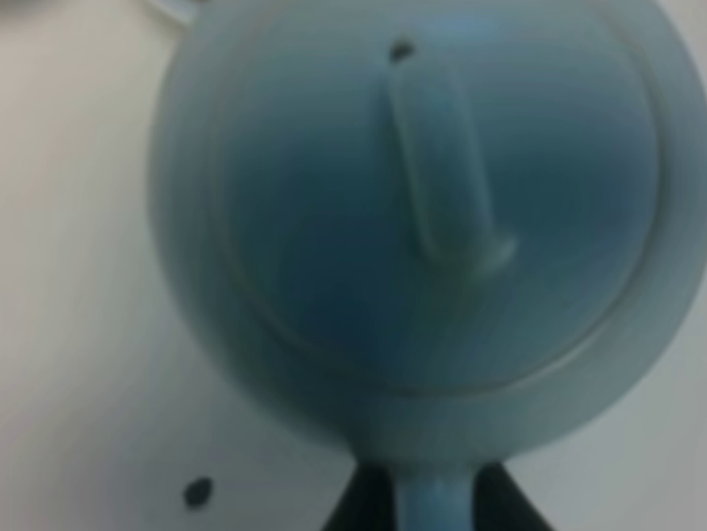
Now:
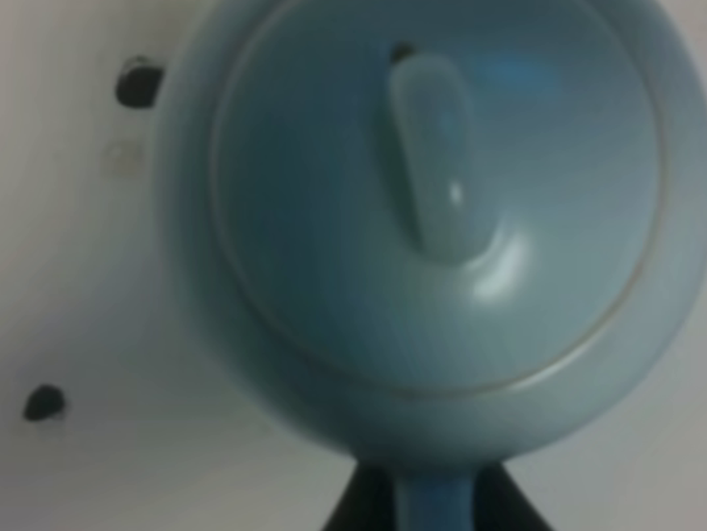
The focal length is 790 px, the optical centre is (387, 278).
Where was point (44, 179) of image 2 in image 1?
out of view
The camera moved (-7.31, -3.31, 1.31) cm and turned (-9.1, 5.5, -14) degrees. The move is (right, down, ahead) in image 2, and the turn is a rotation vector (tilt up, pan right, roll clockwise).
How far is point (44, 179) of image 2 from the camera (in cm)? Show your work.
In image 1: out of view, so can't triangulate
Estimated depth ≈ 17.5 cm
